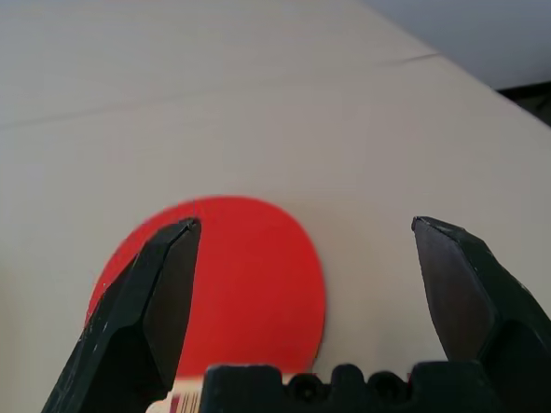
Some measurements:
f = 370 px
Q: I want to know how far pixel [185, 78] is from pixel [291, 371].
(A) 23.8 cm
(B) 15.1 cm
(C) 58.9 cm
(D) 37.4 cm
A: D
Q: I want to know how far the paddle blade seen at [231, 280] is from pixel [540, 282].
(A) 39.5 cm
(B) 18.2 cm
(C) 26.8 cm
(D) 58.3 cm
A: B
Q: I want to know how far pixel [251, 170] is from pixel [362, 240].
(A) 37.3 cm
(B) 11.4 cm
(C) 20.6 cm
A: B
